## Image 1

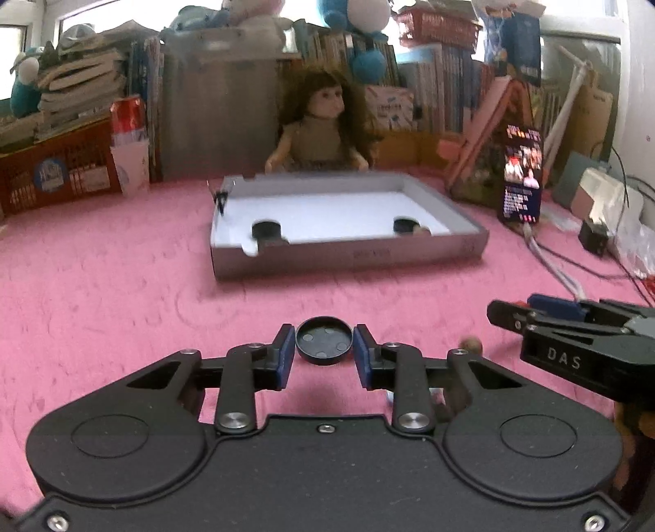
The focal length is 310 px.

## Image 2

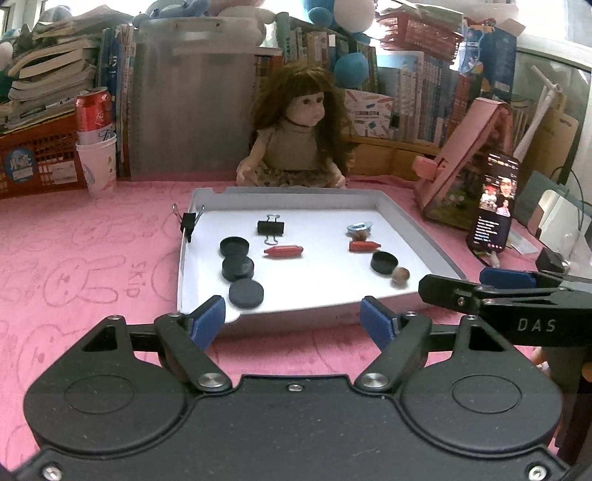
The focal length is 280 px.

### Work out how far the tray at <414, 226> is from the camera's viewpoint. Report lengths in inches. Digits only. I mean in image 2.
14.6

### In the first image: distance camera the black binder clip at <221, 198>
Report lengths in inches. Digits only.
14.1

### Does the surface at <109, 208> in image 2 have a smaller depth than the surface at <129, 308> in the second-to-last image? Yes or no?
No

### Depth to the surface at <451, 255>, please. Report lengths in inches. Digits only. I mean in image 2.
14.7

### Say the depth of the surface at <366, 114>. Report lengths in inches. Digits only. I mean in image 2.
20.7

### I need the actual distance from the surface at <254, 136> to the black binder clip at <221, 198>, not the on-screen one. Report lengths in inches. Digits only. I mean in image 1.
9.9

